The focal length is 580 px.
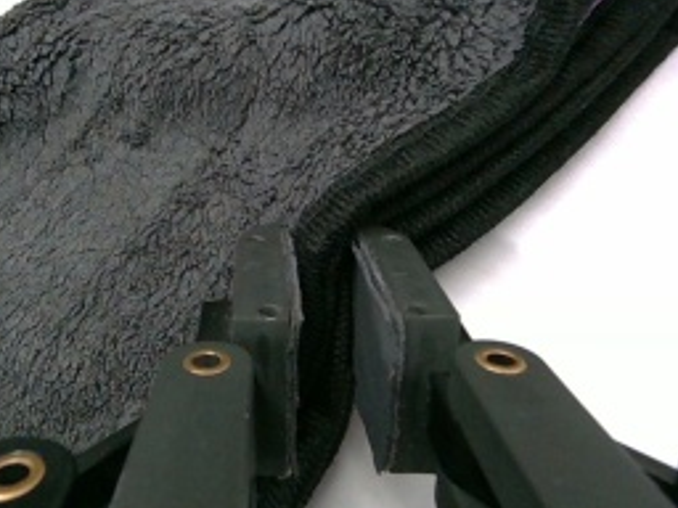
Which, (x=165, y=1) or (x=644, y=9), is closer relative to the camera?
(x=644, y=9)

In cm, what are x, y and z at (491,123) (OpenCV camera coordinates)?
(2.5, -2.2, 9.9)

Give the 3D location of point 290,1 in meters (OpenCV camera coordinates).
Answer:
(-0.011, -0.056, 0.124)

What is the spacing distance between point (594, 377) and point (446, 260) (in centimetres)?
3.4

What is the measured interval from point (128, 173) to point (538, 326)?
10.2 cm

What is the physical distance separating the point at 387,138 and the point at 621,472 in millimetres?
71

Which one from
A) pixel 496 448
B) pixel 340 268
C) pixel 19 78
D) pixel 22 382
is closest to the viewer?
pixel 496 448

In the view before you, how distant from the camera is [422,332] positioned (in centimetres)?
7.1

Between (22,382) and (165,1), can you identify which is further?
(165,1)

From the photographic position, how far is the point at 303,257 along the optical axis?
0.094 metres

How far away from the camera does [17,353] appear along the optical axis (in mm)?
124

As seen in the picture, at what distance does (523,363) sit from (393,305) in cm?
1.6

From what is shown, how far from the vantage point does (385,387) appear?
0.076 m

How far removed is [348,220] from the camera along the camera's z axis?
9.5 centimetres

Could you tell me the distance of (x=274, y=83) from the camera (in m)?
0.128

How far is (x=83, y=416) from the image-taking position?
109 millimetres

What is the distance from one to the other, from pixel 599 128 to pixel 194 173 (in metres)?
0.087

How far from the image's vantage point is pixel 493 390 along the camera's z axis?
63mm

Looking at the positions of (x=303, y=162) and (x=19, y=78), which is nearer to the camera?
(x=303, y=162)

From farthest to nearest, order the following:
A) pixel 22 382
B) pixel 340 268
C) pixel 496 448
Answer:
pixel 22 382, pixel 340 268, pixel 496 448

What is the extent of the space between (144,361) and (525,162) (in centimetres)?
8.2

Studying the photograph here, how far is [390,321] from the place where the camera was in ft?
0.242

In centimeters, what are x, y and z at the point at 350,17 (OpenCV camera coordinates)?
(0.2, -4.8, 11.7)
